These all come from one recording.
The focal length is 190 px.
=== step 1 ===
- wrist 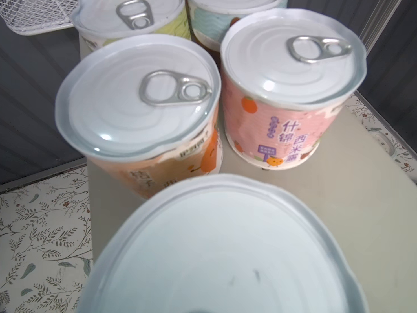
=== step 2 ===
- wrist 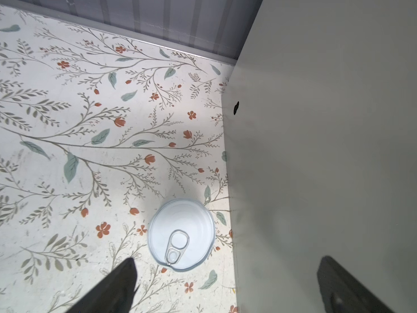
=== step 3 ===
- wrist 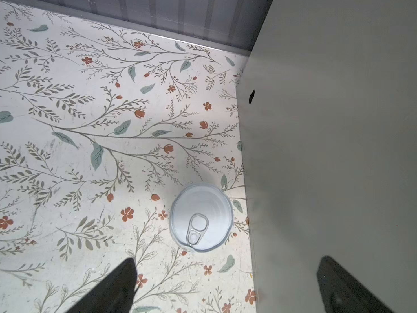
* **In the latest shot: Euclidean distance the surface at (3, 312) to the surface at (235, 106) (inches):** 15.3
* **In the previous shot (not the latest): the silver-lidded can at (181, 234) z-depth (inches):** 8.5
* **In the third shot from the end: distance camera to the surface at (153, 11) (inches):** 5.1
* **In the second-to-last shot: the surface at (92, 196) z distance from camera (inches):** 10.5
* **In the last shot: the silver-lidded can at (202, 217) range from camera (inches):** 8.8
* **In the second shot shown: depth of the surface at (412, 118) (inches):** 3.1
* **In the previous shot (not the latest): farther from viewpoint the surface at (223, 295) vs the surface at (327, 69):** surface at (223, 295)
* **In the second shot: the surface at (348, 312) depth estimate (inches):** 2.6
